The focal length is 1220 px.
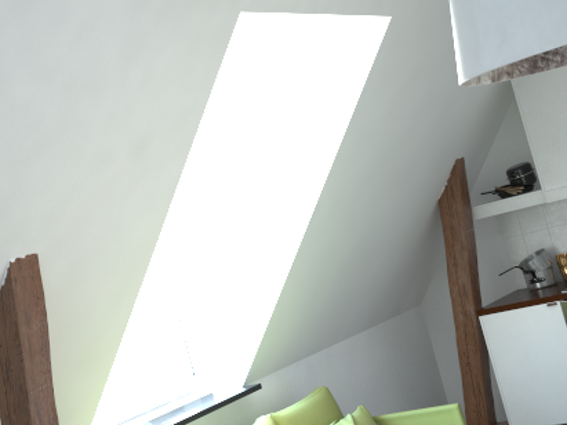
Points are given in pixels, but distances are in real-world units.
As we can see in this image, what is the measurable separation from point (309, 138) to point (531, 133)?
207 centimetres

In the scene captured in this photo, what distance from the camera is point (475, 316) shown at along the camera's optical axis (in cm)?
798

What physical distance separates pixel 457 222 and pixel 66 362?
12.0ft

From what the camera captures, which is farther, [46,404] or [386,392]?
[386,392]

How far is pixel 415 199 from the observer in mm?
7633

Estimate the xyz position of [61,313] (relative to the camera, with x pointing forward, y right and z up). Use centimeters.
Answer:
(471, -86, -39)

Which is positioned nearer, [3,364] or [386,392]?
[3,364]

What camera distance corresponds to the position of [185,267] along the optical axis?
6.77 meters

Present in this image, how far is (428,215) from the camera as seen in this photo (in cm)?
800

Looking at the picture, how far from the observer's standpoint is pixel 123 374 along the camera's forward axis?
89.3 feet

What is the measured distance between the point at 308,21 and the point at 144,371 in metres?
22.9

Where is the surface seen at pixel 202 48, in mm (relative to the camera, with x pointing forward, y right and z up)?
(4651, -311, 625)

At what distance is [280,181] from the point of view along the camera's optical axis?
21.0 ft

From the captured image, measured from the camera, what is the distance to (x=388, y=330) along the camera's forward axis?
831cm

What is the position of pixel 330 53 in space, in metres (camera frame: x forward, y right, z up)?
(6.19, 0.23, 0.80)

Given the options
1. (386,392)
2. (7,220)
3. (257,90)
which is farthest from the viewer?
(386,392)

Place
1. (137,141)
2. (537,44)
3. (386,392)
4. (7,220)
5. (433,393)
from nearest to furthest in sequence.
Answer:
1. (537,44)
2. (7,220)
3. (137,141)
4. (386,392)
5. (433,393)

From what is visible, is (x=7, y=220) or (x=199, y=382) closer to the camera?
(x=7, y=220)

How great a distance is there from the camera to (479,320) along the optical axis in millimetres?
8031

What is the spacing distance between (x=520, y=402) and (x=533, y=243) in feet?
3.80

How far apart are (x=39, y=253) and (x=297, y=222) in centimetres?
224

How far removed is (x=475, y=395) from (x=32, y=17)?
5096 millimetres

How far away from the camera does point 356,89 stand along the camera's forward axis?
6143 mm
